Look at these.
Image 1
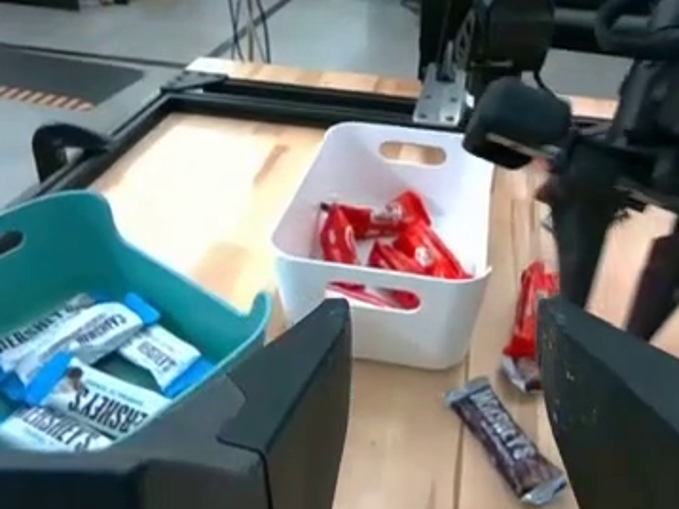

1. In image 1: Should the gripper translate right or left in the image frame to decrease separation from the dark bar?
Right.
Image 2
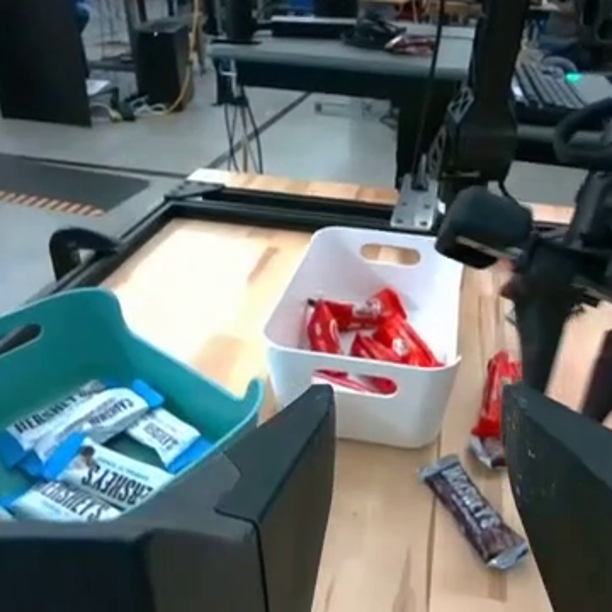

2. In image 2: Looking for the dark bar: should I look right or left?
Right.
